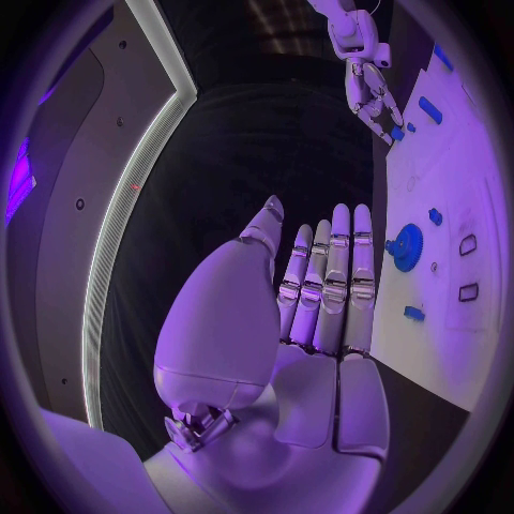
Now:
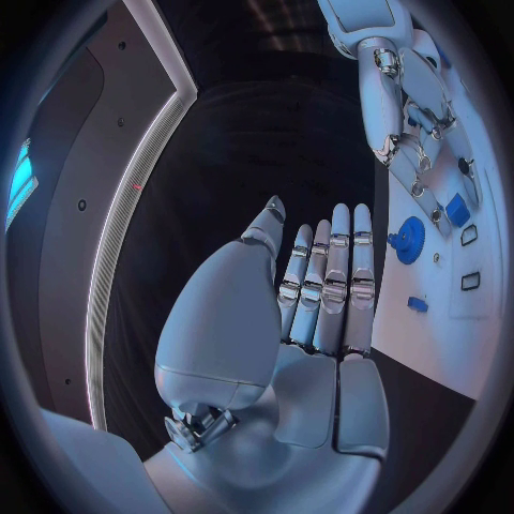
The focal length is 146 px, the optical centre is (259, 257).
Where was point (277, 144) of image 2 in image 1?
[276, 146]
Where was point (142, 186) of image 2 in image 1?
[141, 186]
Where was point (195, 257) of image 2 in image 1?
[192, 259]
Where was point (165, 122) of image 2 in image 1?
[164, 122]
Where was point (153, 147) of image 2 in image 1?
[152, 147]
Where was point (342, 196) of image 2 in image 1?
[341, 198]
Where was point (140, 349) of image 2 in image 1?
[137, 350]
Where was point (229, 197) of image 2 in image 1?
[227, 199]
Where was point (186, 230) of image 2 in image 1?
[184, 232]
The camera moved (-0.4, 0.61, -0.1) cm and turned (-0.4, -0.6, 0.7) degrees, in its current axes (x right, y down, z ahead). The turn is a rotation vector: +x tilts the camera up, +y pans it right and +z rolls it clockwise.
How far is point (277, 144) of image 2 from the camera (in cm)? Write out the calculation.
Same point in image 1: (276, 146)
Lens distortion: too large to triangulate
Depth by eye ≈ 60.8 cm
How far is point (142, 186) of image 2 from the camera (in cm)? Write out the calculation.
Same point in image 1: (141, 186)
Lens distortion: too large to triangulate
Depth by eye ≈ 89.0 cm
